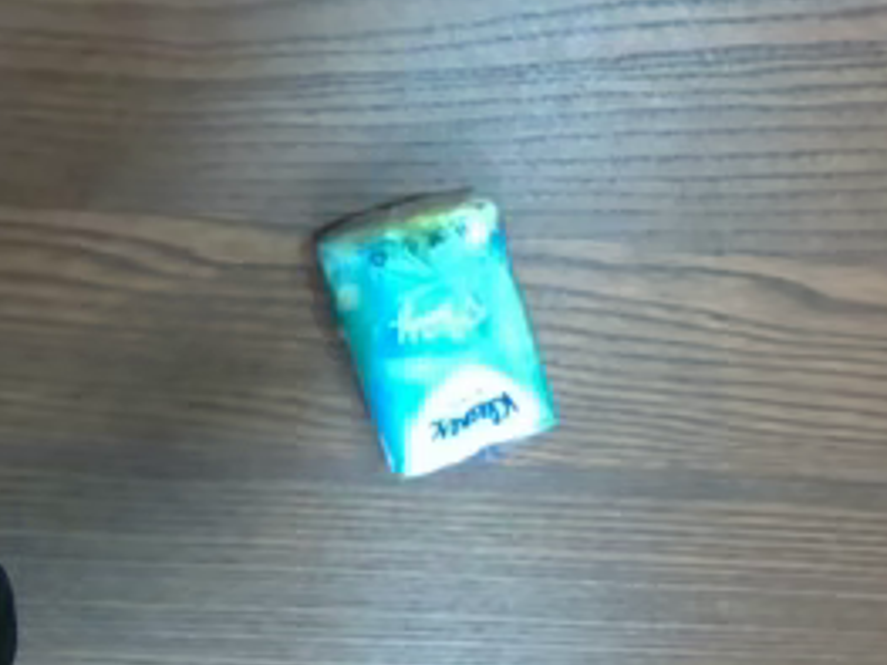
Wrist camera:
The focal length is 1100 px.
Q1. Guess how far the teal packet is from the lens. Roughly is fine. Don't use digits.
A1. Thirty-one centimetres

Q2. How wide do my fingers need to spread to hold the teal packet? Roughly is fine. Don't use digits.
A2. Five centimetres

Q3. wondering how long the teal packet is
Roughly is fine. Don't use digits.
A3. Eight centimetres

